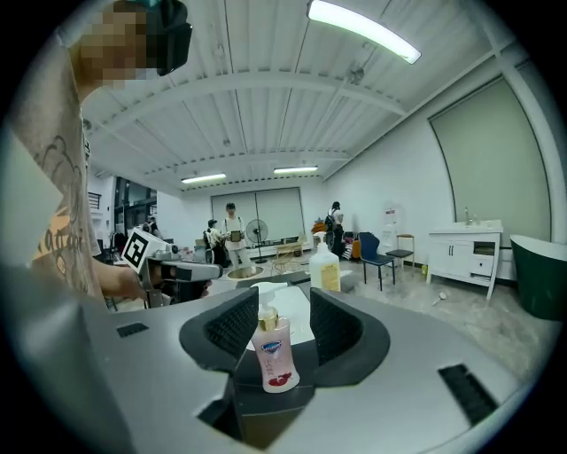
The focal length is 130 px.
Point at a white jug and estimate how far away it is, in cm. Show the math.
Pixel: (323, 270)
Edge pixels: (308, 266), (339, 266)
Size in the image = 339 - 308 = 31 px
Actual size ≈ 11.1 cm
Depth = focal length * actual size / size in the image = 130 * 11.1 / 31 = 46.5 cm
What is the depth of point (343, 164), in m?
3.707
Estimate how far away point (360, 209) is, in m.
3.452
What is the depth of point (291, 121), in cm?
208.5
